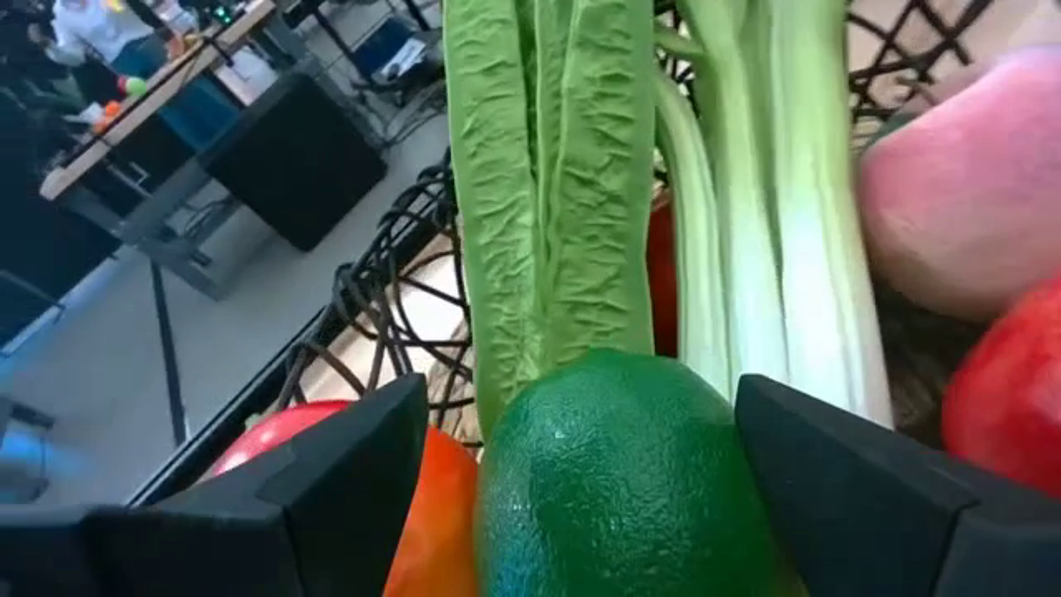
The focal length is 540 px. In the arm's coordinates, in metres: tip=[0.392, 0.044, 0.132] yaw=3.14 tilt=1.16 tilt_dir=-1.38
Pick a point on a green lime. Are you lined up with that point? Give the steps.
Green lime: at (622, 483)
Going straight down, the gripper lands at: (588, 403)
Error right in the image ≈ 0.005 m
Error up in the image ≈ -0.017 m
Image right, in the arm's axes = (cos(yaw), sin(yaw)) = (cos(3.14), sin(3.14)) = (-1.000, 0.002)
Image up, in the arm's axes = (-sin(yaw), cos(yaw)) = (-0.002, -1.000)
Move = error right × image right + error up × image up = 0.005 × (-1.000, 0.002) + (-0.017) × (-0.002, -1.000) = (-0.005, 0.017) m
Target = tip + move = (0.392, 0.044) + (-0.005, 0.017) = (0.387, 0.061) m
Length of the move = √((-0.005)² + 0.017²) = 0.018 m
Lined up (within 0.02 m)? 0.018 < 0.02, so yes
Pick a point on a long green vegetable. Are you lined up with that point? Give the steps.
Long green vegetable: at (547, 184)
Going straight down, the gripper lands at: (588, 403)
Error right in the image ≈ -0.006 m
Error up in the image ≈ 0.080 m
Image right, in the arm's axes = (cos(yaw), sin(yaw)) = (cos(3.14), sin(3.14)) = (-1.000, 0.002)
Image up, in the arm's axes = (-sin(yaw), cos(yaw)) = (-0.002, -1.000)
Move = error right × image right + error up × image up = -0.006 × (-1.000, 0.002) + 0.080 × (-0.002, -1.000) = (0.006, -0.080) m
Target = tip + move = (0.392, 0.044) + (0.006, -0.080) = (0.398, -0.036) m
Length of the move = √(0.006² + (-0.080)²) = 0.080 m
Lined up (within 0.02 m)? 0.080 ≥ 0.02, so no
